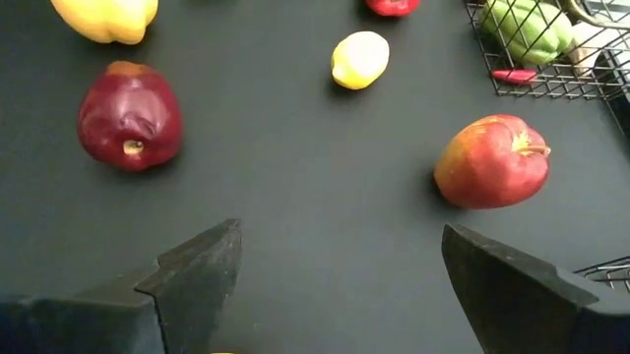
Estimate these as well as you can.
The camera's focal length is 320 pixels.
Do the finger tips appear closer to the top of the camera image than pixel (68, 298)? Yes.
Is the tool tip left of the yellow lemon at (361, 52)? yes
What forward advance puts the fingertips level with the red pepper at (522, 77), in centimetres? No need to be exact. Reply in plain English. Along the gripper's pointing direction, the red pepper at (522, 77) lies ahead of the fingertips by 30 centimetres.
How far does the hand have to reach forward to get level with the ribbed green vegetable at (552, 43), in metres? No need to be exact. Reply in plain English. Only counting the approach direction, the ribbed green vegetable at (552, 43) is forward of the fingertip plane by 0.28 metres.
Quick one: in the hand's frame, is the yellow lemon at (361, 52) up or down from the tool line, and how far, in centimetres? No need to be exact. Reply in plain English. The TCP, moving up or down in gripper coordinates to center on the yellow lemon at (361, 52), needs to go 6 centimetres up.
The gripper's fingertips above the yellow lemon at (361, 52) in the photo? No.
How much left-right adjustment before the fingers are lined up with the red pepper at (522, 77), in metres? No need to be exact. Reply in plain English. Measured left/right from the fingertips, the red pepper at (522, 77) sits 0.23 metres to the right.
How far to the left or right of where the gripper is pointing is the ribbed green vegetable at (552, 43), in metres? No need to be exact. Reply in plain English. The side offset from the fingertips to the ribbed green vegetable at (552, 43) works out to 0.25 metres to the right.
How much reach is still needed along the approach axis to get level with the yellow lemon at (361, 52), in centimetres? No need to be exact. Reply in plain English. The axial distance from the jaws to the yellow lemon at (361, 52) is 23 centimetres.
